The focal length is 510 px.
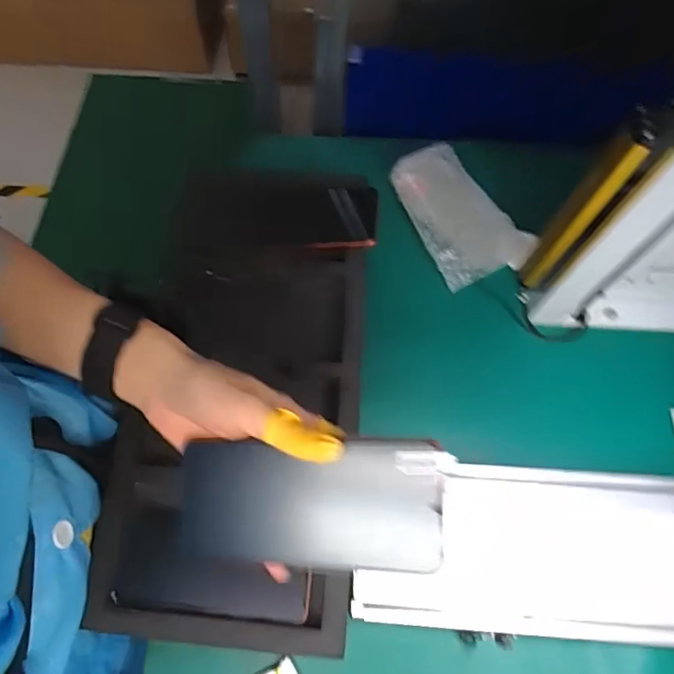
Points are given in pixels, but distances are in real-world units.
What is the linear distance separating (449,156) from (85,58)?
4.522ft

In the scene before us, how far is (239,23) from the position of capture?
1345 mm

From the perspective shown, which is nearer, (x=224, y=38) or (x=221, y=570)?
(x=221, y=570)

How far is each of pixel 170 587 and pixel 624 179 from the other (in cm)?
46.7

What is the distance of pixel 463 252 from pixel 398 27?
0.816m

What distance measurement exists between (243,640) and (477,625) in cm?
19.3

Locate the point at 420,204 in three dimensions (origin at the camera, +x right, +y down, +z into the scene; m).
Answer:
(0.103, -0.166, 0.652)

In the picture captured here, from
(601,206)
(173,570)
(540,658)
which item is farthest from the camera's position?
(540,658)

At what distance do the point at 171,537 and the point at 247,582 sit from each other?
7.8 cm

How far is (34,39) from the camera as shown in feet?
4.817

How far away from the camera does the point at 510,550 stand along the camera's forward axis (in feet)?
1.505

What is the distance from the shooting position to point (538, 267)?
1.548ft

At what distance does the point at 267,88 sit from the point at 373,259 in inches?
45.88

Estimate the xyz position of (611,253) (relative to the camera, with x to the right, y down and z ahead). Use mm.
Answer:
(258, -79, 505)

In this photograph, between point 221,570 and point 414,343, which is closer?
point 221,570

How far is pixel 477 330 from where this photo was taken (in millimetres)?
621

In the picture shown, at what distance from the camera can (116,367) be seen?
30.9 cm

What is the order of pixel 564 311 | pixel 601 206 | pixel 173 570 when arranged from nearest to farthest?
pixel 601 206
pixel 173 570
pixel 564 311

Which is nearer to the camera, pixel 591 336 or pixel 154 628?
pixel 154 628

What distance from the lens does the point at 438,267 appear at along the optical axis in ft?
2.057

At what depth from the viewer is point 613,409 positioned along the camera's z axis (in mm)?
592

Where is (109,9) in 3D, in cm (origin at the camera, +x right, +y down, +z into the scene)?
(-63.5, -91.2, 137.6)

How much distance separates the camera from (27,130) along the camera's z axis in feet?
5.363
